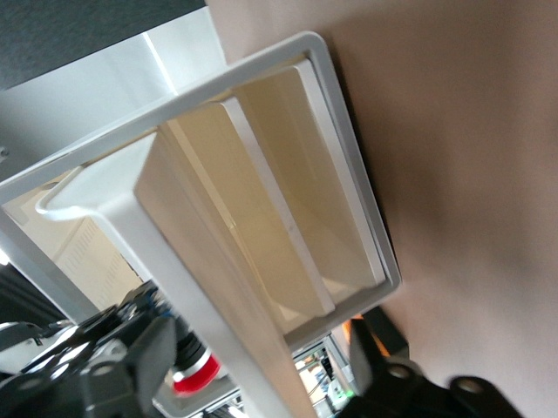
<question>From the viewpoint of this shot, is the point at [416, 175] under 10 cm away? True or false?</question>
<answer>false</answer>
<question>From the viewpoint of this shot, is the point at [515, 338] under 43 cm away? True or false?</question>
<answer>true</answer>
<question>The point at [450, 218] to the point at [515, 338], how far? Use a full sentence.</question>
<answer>A string stretched from the point at [450, 218] to the point at [515, 338] would measure 9.4 cm.</answer>
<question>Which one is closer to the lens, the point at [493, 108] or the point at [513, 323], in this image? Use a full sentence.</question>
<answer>Of the point at [513, 323] and the point at [493, 108], the one nearer the lens is the point at [493, 108].</answer>
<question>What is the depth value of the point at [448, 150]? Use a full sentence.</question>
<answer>The camera is separated from the point at [448, 150] by 20.5 cm.</answer>
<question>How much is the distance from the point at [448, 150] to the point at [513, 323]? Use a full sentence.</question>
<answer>A string stretched from the point at [448, 150] to the point at [513, 323] would measure 12.8 cm.</answer>
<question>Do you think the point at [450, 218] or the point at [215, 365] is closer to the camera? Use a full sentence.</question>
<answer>Out of the point at [450, 218] and the point at [215, 365], closest to the camera is the point at [450, 218].</answer>
